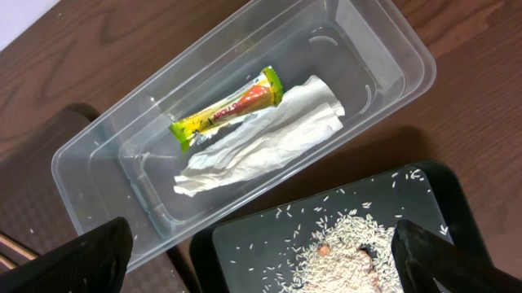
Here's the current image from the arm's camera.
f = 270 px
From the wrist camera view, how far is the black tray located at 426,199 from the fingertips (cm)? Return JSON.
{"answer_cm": 24.6}
